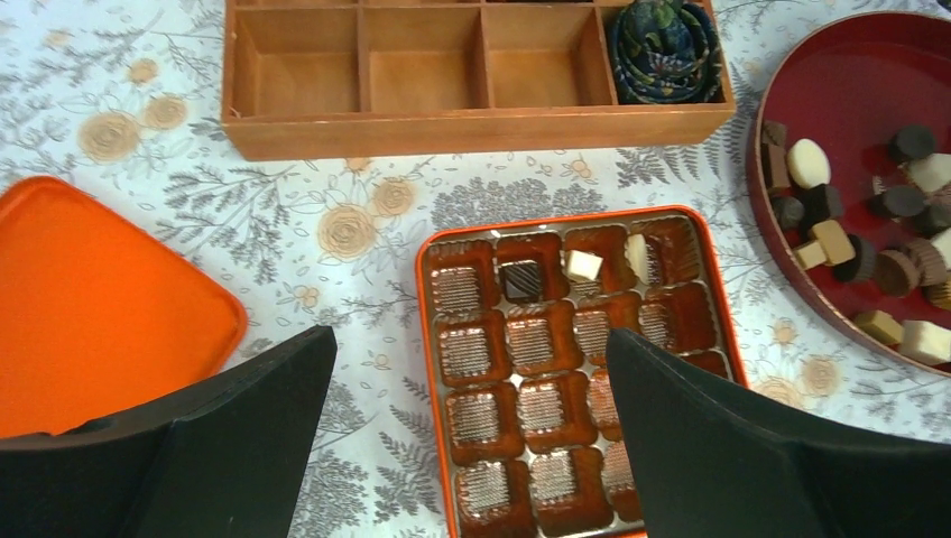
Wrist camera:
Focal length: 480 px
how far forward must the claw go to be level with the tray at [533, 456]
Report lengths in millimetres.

Roughly 26 mm

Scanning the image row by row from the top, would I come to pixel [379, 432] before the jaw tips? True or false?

False

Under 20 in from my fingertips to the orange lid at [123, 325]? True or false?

True

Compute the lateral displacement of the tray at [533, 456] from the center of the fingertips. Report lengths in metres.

Right by 0.037 m

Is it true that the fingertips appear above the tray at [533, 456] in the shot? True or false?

True

